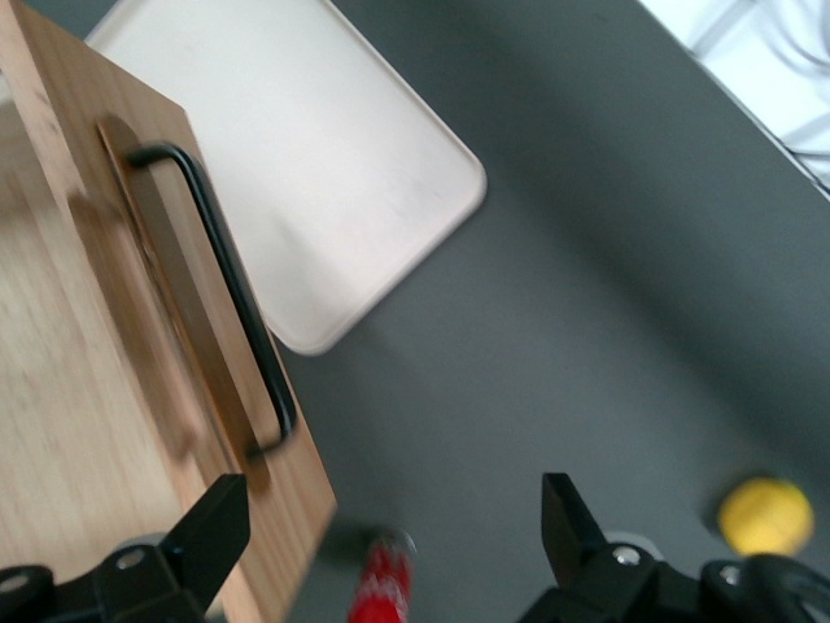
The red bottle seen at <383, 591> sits 17.5 inches from the camera.
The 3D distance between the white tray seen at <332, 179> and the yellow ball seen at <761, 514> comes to 21.0 inches.
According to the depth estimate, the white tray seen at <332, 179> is 19.9 inches from the camera.
